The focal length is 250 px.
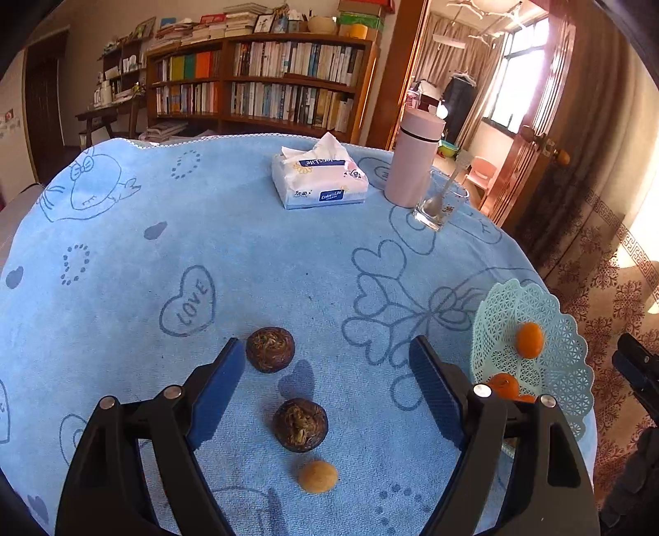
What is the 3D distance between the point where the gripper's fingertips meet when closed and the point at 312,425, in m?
0.08

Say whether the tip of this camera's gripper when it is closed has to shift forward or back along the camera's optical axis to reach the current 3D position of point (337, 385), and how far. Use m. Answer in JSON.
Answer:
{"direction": "forward", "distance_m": 0.067}

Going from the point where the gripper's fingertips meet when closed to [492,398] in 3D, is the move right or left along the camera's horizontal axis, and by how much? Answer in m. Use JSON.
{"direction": "right", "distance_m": 0.054}

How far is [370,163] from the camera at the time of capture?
1.495 feet

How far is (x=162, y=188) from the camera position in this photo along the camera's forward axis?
321mm

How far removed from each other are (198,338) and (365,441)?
166 mm

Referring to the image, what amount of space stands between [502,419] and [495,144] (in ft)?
13.27

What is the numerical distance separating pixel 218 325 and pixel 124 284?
0.12m

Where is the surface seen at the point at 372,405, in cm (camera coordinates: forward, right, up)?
(18.9, 3.8, -11.1)

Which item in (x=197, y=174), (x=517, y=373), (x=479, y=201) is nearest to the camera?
(x=517, y=373)

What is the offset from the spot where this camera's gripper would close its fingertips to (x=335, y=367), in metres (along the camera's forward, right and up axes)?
(0.077, 0.008, -0.047)

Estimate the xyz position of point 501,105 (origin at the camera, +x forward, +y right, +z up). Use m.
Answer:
(2.593, 2.709, 2.590)

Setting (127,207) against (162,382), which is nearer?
(162,382)

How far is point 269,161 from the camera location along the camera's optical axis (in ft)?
1.30

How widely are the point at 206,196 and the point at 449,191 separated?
36.2cm

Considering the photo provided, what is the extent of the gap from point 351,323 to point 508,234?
0.74 metres

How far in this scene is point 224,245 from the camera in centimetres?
27.1

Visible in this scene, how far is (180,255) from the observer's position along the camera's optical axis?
248 millimetres

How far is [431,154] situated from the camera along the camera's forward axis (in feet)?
1.08

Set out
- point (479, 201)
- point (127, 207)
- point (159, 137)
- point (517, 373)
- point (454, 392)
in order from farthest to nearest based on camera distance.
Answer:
point (479, 201) > point (159, 137) > point (127, 207) > point (517, 373) > point (454, 392)

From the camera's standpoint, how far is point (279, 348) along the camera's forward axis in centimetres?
19.0

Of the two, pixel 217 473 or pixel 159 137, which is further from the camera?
pixel 159 137

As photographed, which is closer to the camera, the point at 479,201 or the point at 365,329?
the point at 365,329

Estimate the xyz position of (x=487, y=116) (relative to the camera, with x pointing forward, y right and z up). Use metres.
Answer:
(2.982, 2.639, 2.568)

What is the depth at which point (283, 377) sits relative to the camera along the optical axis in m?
0.19

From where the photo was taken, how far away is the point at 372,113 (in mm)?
1186

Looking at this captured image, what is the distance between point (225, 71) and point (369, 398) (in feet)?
5.48
